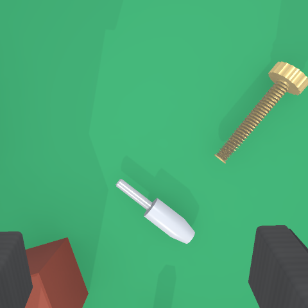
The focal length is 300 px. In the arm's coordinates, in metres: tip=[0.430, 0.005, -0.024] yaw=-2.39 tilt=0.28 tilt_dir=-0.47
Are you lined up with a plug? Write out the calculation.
Plug: at (160, 214)
Spot straight below the gripper: (149, 208)
Gap right in the image ≈ 0.005 m
Gap up in the image ≈ -0.001 m
Image right, in the arm's axes = (cos(yaw), sin(yaw)) = (cos(-2.39), sin(-2.39)) = (-0.731, -0.683)
Image up, in the arm's axes = (-sin(yaw), cos(yaw)) = (0.683, -0.731)
Move = gap right · image right + gap up · image up = 0.005 · (-0.731, -0.683) + (-0.001) · (0.683, -0.731) = (-0.004, -0.003) m
Goal = tip + move = (0.430, 0.005) + (-0.004, -0.003) = (0.426, 0.002) m
Distance to move = √((-0.004)² + (-0.003)²) = 0.005 m
Lined up (within 0.02 m)? 0.005 < 0.02, so yes
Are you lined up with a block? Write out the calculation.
Block: at (55, 276)
Spot straight below the gripper: (149, 208)
Gap right in the image ≈ -0.036 m
Gap up in the image ≈ -0.022 m
Image right, in the arm's axes = (cos(yaw), sin(yaw)) = (cos(-2.39), sin(-2.39)) = (-0.731, -0.683)
Image up, in the arm's axes = (-sin(yaw), cos(yaw)) = (0.683, -0.731)
Move = gap right · image right + gap up · image up = -0.036 · (-0.731, -0.683) + (-0.022) · (0.683, -0.731) = (0.011, 0.041) m
Goal = tip + move = (0.430, 0.005) + (0.011, 0.041) = (0.441, 0.046) m
Distance to move = √(0.011² + 0.041²) = 0.042 m
Lined up (within 0.02 m)? 0.042 ≥ 0.02, so no
